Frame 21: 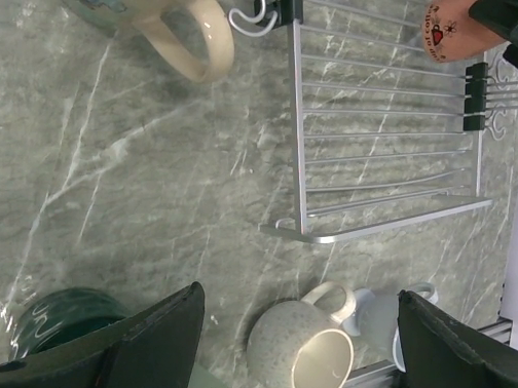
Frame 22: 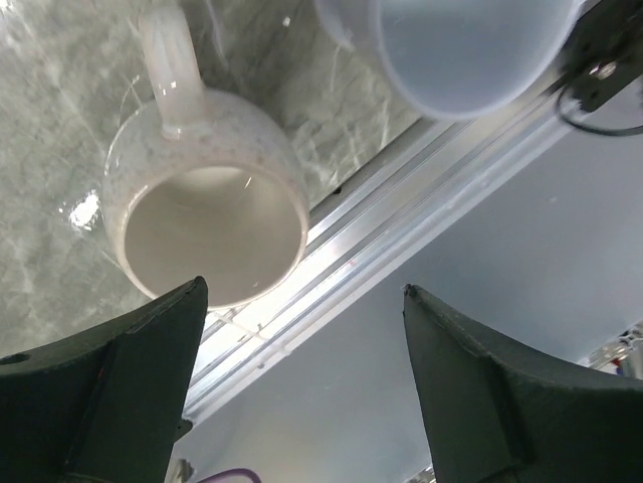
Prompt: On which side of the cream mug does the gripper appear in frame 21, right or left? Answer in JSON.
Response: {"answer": "right"}

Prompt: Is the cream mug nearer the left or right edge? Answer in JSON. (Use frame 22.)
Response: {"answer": "left"}

